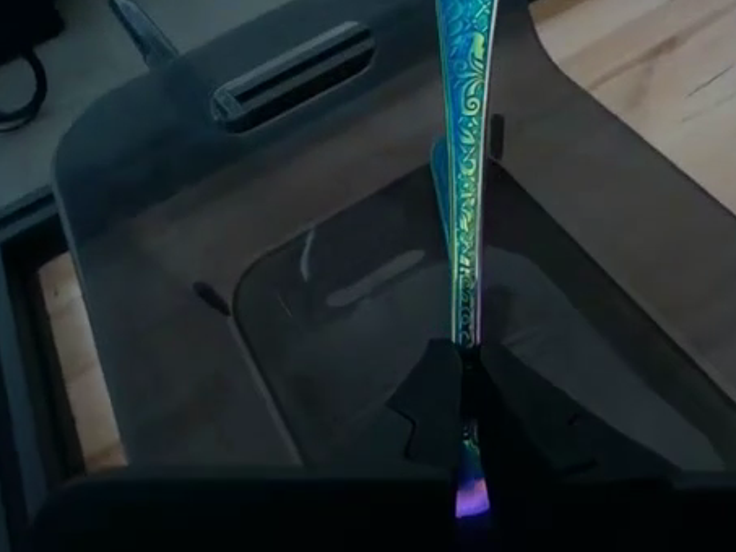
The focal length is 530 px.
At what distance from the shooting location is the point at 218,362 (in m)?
0.196

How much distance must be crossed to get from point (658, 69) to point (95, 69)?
6.268ft

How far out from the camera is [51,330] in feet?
0.724

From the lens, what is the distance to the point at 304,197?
0.740 ft

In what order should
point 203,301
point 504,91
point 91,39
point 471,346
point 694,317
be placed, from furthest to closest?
point 91,39 > point 504,91 > point 203,301 > point 694,317 > point 471,346

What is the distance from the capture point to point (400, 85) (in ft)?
0.811

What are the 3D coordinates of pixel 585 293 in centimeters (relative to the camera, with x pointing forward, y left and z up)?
(17.7, -7.7, -0.6)

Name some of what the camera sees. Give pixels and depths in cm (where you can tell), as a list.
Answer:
- spoon (463, 163): 10.2 cm
- purple glint (471, 497)

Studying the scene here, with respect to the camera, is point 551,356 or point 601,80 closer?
point 551,356

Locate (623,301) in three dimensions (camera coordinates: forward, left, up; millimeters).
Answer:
(173, -88, -9)

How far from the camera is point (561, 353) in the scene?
0.556 ft

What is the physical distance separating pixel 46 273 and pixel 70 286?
1.5cm

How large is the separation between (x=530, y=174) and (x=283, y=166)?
10.6 centimetres

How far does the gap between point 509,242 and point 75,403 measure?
170mm

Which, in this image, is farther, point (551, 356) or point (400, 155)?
point (400, 155)

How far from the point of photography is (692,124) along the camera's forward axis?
201 millimetres

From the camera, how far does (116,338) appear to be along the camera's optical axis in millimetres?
210

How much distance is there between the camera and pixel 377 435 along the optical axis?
2.61 inches
